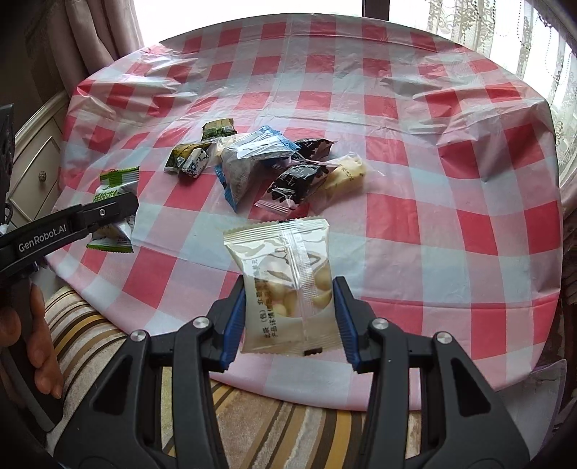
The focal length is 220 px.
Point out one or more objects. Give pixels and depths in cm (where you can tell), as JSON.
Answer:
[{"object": "loose red-and-white plastic cloth", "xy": [433, 234], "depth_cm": 19.0}, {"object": "drawer cabinet", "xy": [36, 173]}]

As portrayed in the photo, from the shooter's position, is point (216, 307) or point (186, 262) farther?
point (186, 262)

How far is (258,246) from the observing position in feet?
0.40

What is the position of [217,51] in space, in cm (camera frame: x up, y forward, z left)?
(41.6, 39.4, 17.9)

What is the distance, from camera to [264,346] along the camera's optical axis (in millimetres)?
101

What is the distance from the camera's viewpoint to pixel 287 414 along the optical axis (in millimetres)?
103

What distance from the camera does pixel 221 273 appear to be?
7.14 inches

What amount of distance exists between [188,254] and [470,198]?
0.33 metres

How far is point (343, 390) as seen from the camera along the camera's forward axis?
12.1 centimetres

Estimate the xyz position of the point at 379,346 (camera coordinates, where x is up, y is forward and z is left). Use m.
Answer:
(-0.045, 0.069, -0.032)

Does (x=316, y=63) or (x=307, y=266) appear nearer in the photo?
(x=307, y=266)

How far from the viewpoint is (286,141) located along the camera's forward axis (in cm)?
22.3

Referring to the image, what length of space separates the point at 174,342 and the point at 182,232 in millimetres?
163

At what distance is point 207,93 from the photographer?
390 mm

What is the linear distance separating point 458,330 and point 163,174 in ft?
1.25

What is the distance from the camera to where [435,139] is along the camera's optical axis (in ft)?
0.86

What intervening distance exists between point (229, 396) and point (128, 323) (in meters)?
0.12

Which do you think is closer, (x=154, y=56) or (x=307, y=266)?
(x=307, y=266)
